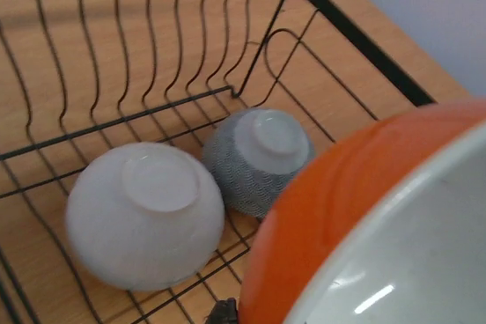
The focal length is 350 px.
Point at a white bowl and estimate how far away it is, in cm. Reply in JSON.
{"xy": [145, 209], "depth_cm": 21.8}
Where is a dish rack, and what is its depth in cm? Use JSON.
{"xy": [86, 72], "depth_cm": 36.7}
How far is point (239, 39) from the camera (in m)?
0.491
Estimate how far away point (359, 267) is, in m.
0.137
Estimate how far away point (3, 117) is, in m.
0.309
